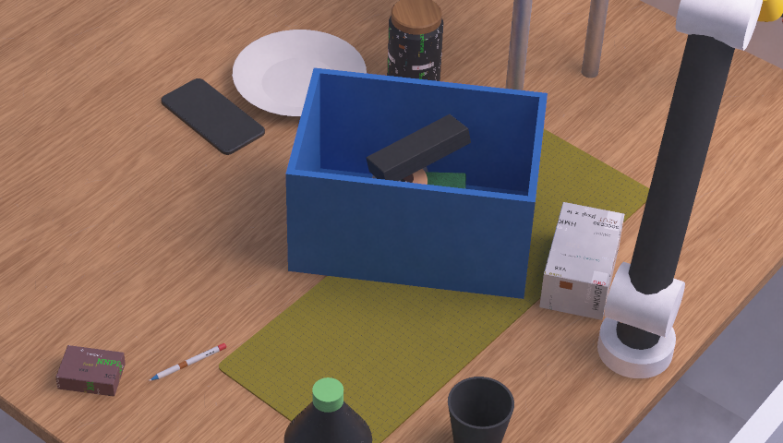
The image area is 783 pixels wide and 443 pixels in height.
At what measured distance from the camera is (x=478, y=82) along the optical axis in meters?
2.467

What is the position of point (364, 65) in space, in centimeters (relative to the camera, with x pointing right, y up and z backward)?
(-3.9, 22.2, -245.2)

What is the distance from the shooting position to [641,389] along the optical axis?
2076 mm

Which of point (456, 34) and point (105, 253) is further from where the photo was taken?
point (456, 34)

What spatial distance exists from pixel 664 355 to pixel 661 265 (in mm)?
134

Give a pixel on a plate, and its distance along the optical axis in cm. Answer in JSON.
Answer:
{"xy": [289, 67], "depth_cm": 247.3}

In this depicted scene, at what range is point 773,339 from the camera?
9.307 ft

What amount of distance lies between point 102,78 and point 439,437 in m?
0.781

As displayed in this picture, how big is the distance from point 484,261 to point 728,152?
449 mm

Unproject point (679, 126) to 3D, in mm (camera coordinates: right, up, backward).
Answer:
(318, 105, -1915)

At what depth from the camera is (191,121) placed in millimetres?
2381

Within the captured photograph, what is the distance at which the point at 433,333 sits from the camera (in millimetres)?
2126

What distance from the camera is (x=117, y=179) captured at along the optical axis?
2.308 m

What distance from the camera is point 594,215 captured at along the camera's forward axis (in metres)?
2.190

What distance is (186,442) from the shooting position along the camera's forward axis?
2002mm

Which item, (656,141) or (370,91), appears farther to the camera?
(656,141)

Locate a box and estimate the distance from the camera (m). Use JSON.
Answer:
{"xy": [90, 370], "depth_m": 2.044}

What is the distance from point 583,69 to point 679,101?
22.83 inches
